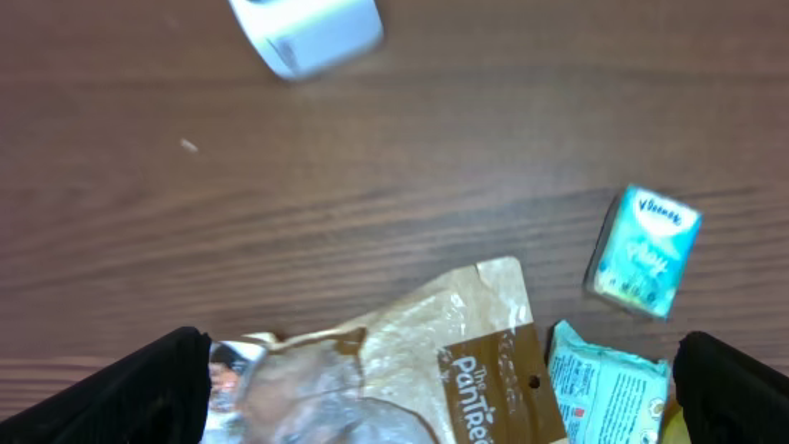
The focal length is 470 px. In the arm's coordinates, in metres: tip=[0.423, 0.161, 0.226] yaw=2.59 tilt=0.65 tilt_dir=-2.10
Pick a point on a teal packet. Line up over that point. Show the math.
Teal packet: pixel (650, 228)
Going straight down, the gripper lands at: (460, 311)
Error right in the picture ≈ 0.123 m
Error up in the picture ≈ 0.052 m
Picture right, in the arm's axes = (cos(yaw), sin(yaw)) = (cos(2.59), sin(2.59)) = (-0.852, 0.524)
Picture up, in the arm's axes = (-sin(yaw), cos(yaw)) = (-0.524, -0.852)
Move = error right × picture right + error up × picture up = 0.123 × (-0.852, 0.524) + 0.052 × (-0.524, -0.852) = (-0.132, 0.020) m
Goal = tip + move = (0.423, 0.161) + (-0.132, 0.020) = (0.291, 0.181) m
Length of the move = √((-0.132)² + 0.020²) = 0.134 m
Lined up already (within 0.02 m)? 0.134 ≥ 0.02, so no
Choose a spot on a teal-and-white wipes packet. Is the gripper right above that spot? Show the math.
Teal-and-white wipes packet: pixel (609, 384)
Going straight down, the gripper lands at: (460, 311)
Error right in the picture ≈ 0.091 m
Error up in the picture ≈ -0.043 m
Picture right, in the arm's axes = (cos(yaw), sin(yaw)) = (cos(2.59), sin(2.59)) = (-0.852, 0.524)
Picture up, in the arm's axes = (-sin(yaw), cos(yaw)) = (-0.524, -0.852)
Move = error right × picture right + error up × picture up = 0.091 × (-0.852, 0.524) + (-0.043) × (-0.524, -0.852) = (-0.055, 0.084) m
Goal = tip + move = (0.423, 0.161) + (-0.055, 0.084) = (0.368, 0.245) m
Length of the move = √((-0.055)² + 0.084²) = 0.100 m
Lined up (within 0.02 m)? 0.100 ≥ 0.02, so no
